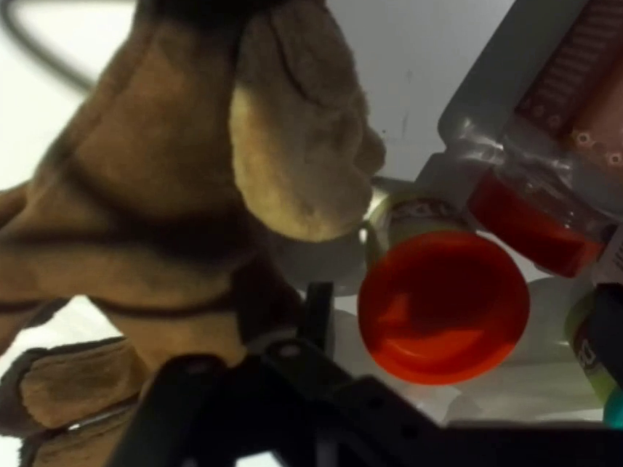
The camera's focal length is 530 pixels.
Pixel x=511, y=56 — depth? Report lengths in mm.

About 171 mm

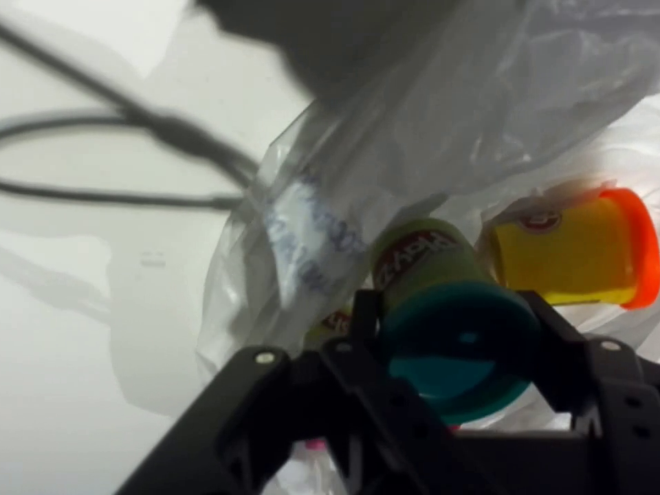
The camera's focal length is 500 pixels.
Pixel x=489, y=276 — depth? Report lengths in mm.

About 146 mm

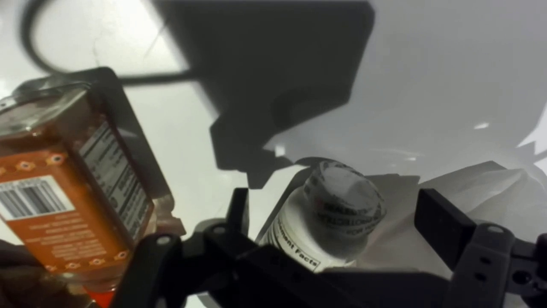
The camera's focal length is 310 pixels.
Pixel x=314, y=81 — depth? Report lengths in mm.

About 146 mm

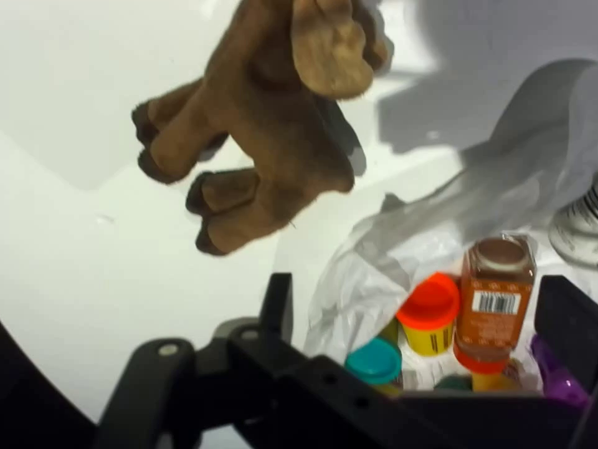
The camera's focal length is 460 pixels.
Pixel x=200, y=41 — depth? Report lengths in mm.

About 288 mm

